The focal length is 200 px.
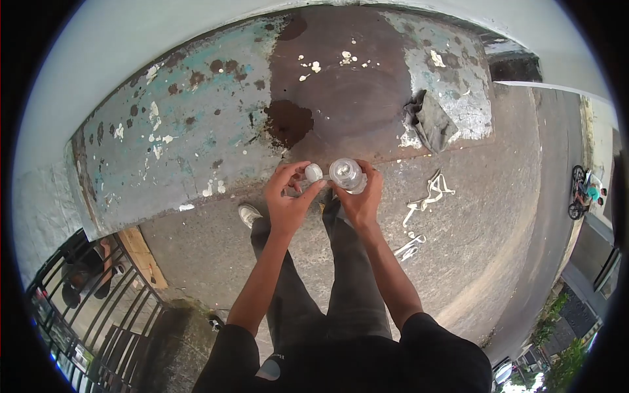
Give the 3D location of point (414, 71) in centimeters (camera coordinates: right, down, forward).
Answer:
(28.2, -38.5, 45.8)

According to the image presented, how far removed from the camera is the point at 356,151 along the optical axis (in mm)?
534

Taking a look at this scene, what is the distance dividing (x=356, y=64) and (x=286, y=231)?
1.500 ft

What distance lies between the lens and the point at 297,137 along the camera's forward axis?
0.50 meters

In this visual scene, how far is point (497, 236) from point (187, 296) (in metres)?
3.33

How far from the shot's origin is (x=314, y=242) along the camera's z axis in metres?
1.24

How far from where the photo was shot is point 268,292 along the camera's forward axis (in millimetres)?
339

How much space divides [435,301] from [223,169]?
7.815 feet

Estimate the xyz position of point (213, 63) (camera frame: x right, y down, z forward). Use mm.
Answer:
(-279, -362, 384)

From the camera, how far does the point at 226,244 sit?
3.836 feet

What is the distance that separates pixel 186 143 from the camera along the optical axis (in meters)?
0.45

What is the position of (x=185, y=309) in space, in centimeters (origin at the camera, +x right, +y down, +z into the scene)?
(-116.3, 93.4, 126.5)

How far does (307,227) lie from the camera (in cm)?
119.4

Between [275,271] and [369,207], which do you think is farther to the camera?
[369,207]

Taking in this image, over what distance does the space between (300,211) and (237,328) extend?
0.25 m

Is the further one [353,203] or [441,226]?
[441,226]

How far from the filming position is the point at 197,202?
0.52 meters

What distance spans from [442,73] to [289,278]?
88.0cm

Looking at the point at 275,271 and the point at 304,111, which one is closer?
the point at 275,271

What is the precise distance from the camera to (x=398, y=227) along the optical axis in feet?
4.34

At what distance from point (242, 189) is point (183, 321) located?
5.054 ft

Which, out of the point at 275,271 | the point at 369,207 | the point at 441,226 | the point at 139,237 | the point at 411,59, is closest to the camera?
the point at 275,271

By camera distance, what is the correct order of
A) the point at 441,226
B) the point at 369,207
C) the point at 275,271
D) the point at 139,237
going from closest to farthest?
1. the point at 275,271
2. the point at 369,207
3. the point at 139,237
4. the point at 441,226
